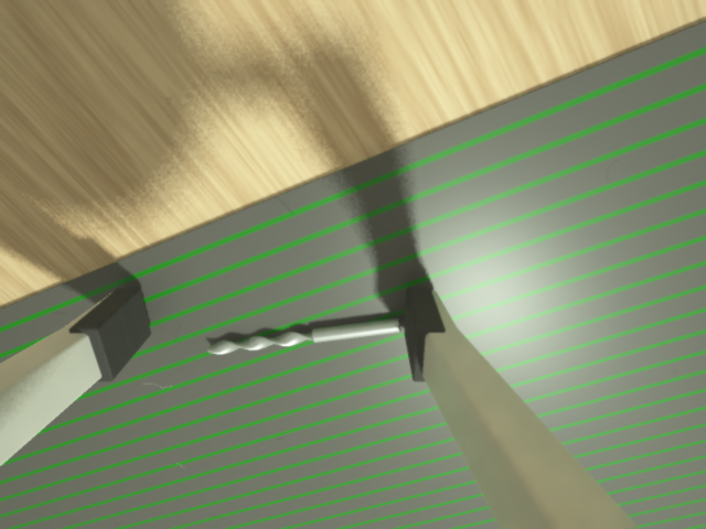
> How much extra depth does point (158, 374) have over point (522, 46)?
around 44mm
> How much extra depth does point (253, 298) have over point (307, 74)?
around 26mm
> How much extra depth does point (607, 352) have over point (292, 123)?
around 27mm
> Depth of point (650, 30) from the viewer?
around 99mm
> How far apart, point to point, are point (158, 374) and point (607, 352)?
around 158mm
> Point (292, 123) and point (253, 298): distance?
around 56mm
